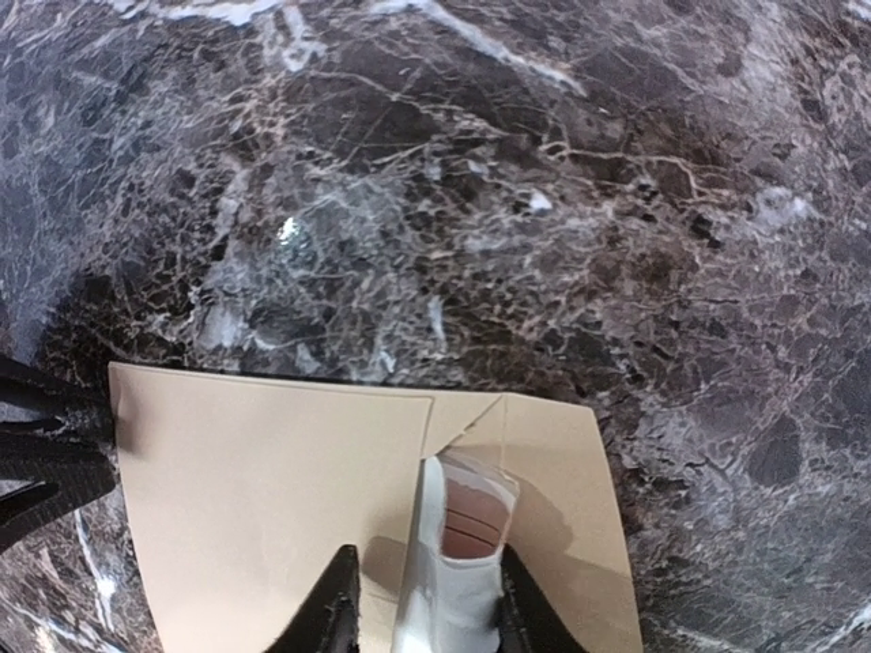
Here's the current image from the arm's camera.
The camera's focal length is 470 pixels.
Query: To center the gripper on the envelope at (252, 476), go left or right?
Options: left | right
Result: left
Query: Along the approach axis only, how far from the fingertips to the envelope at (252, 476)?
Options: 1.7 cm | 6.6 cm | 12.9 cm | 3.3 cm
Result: 1.7 cm
